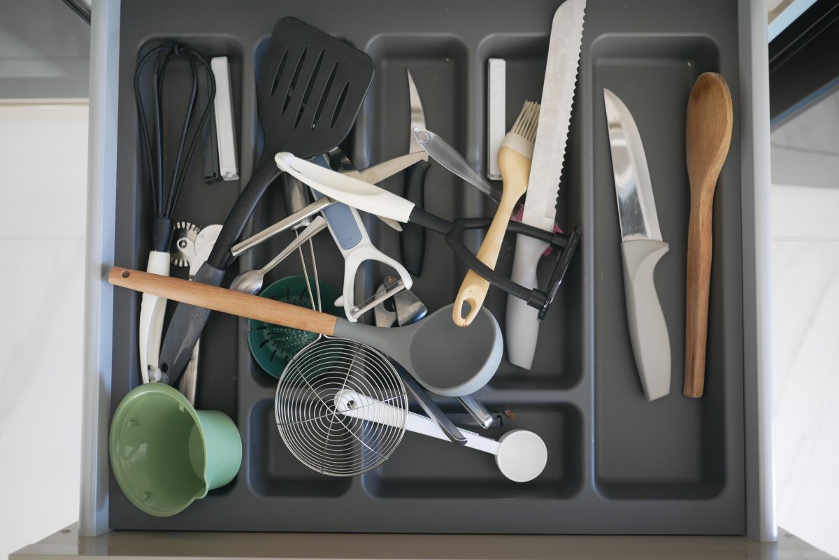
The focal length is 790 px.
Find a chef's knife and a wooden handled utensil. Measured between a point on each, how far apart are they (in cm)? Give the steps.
Chef's knife: at (638, 249), depth: about 71.5 cm
Wooden handled utensil: at (700, 223), depth: about 70.0 cm
Gap in the image plane: about 5.6 cm
Depth gap = 71.5 - 70.0 = 1.5 cm
Total distance = sqrt(gap in the image plane^2 + depth gap^2) = sqrt(5.6^2 + 1.5^2) = 5.8 cm
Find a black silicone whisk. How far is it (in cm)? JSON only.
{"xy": [167, 164], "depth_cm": 75.3}
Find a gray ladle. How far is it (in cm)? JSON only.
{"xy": [407, 344], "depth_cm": 69.3}
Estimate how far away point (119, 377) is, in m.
0.72
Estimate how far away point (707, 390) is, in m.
0.72
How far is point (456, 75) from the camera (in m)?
0.76
